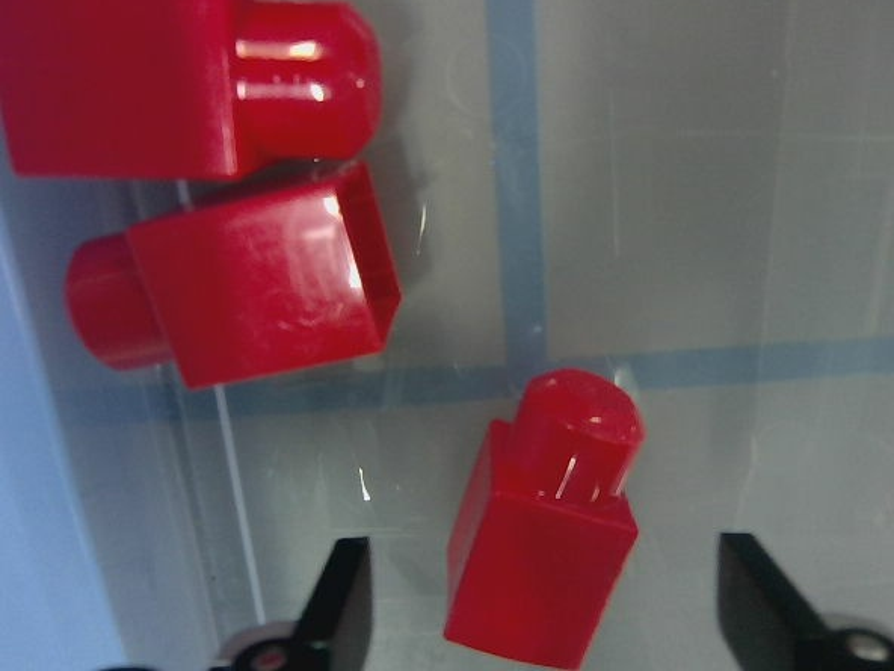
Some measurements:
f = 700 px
Lining up the fingers on the red block near (266, 281) means moving them 5 cm left and 7 cm up.
